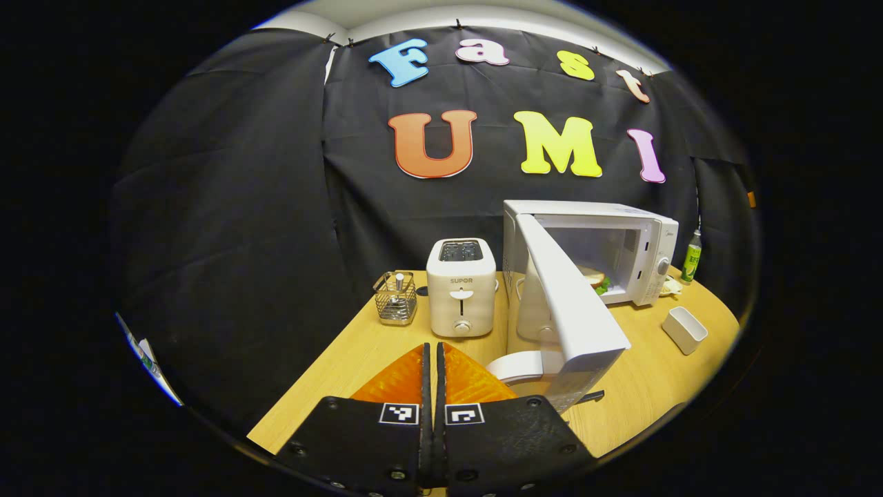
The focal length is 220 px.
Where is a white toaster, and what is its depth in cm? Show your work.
Position in the image: (461, 266)
Opposite edges: (428, 289), (496, 286)
Apparent size = √((496 - 428)² + (289 - 286)²) = 68 px
Physical size ≈ 11.8 cm
Distance = focal length × physical size / apparent size = 220 × 11.8 / 68 = 38.2 cm
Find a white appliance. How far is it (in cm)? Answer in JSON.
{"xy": [550, 247], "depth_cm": 20.0}
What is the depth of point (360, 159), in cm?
70.7
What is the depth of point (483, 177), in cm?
73.4
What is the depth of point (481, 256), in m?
0.415
